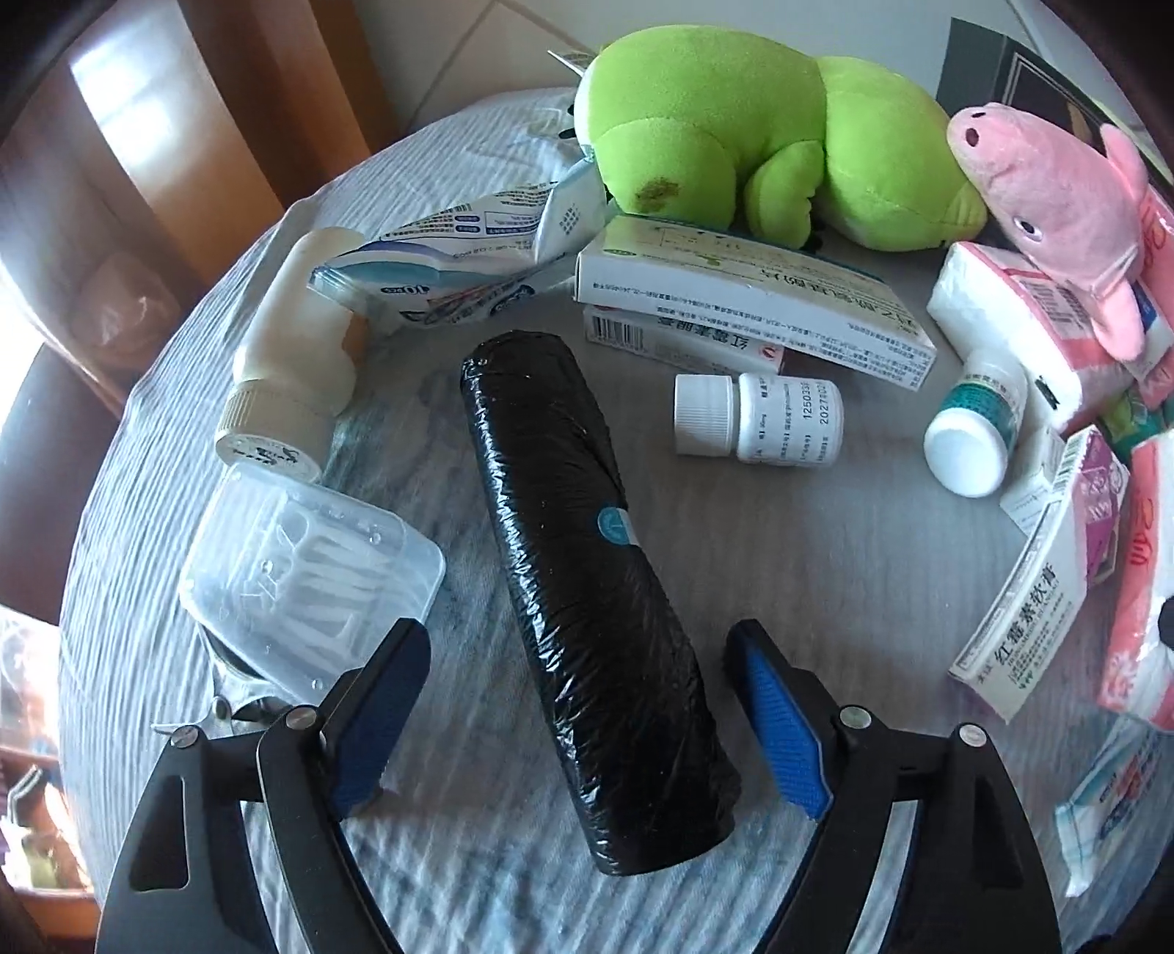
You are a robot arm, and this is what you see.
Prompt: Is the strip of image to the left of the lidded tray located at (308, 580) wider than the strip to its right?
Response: No

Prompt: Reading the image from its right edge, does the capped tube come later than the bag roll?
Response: Yes

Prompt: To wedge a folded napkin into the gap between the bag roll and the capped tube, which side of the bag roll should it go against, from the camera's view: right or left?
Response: Left

